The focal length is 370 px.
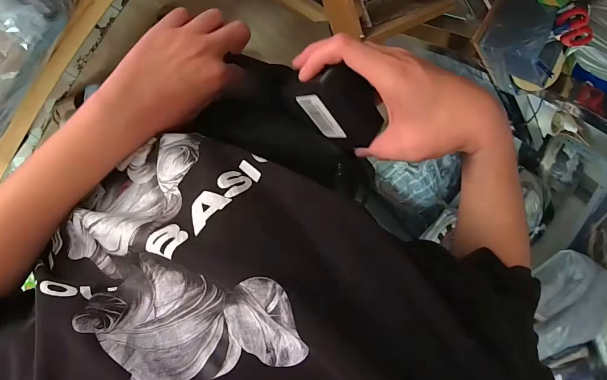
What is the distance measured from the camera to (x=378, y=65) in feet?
0.877

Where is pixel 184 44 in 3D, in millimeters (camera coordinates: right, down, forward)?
(-98, -124, 288)

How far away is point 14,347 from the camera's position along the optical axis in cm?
18.9

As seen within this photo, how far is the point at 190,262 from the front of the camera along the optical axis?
20.3 cm

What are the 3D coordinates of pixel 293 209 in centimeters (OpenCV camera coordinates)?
(-0.6, 1.2, 23.4)

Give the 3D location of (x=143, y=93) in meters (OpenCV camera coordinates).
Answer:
(-0.126, -0.077, 0.269)

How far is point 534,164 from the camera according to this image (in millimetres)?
1221

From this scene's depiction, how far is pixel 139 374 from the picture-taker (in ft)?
0.547

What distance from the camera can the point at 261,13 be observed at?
4.351 feet

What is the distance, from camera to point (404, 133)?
0.928 feet

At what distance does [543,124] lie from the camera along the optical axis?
82.4cm

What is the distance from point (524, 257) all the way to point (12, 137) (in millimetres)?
814

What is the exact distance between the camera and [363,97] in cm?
32.5
